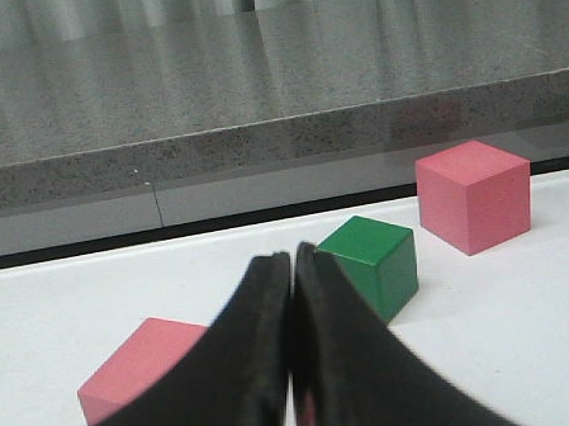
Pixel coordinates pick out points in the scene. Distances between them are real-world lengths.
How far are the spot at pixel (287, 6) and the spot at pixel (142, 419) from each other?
Close to 1.084 metres.
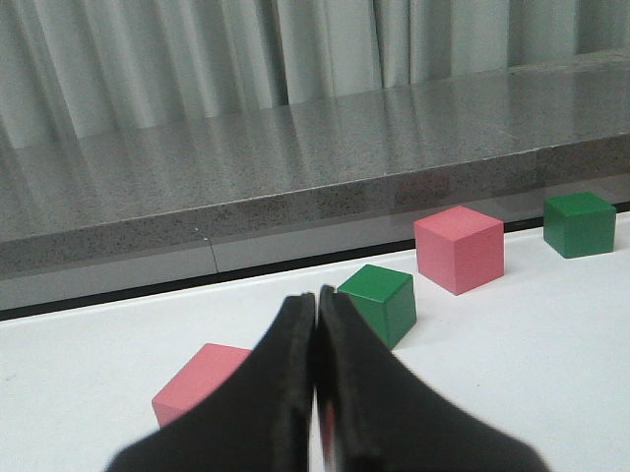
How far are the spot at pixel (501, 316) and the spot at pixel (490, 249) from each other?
Close to 0.068 metres.
